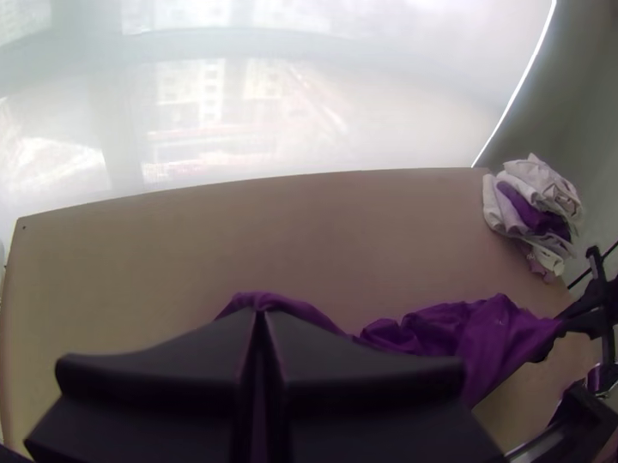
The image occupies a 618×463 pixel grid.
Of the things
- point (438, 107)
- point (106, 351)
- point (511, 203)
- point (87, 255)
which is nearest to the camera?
point (106, 351)

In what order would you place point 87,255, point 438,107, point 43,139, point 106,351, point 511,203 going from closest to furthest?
point 106,351 < point 87,255 < point 43,139 < point 511,203 < point 438,107

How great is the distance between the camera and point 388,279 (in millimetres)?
451

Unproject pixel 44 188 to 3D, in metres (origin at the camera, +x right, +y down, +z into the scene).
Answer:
(-0.669, -0.120, 0.528)

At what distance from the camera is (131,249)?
1.201 ft

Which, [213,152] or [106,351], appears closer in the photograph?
[106,351]

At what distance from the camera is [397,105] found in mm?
788

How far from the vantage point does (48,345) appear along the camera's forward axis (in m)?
0.244

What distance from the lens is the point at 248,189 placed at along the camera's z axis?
1.613 feet

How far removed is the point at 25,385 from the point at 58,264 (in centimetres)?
18.8

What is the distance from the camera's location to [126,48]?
16.19 inches

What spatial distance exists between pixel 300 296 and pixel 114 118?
0.545 meters

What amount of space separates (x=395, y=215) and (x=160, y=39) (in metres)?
0.569

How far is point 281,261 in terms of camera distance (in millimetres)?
422

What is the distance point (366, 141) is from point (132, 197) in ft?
2.209

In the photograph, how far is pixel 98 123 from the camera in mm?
502

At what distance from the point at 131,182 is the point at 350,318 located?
0.635m

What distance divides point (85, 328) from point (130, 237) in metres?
0.152

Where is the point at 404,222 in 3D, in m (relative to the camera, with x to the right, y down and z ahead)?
(0.182, -0.017, 0.542)

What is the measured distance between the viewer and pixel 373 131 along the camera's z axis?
2.741 ft

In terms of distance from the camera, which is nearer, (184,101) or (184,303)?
(184,303)

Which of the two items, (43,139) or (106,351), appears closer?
(106,351)

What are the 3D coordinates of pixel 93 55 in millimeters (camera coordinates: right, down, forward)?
(-396, -353, 384)
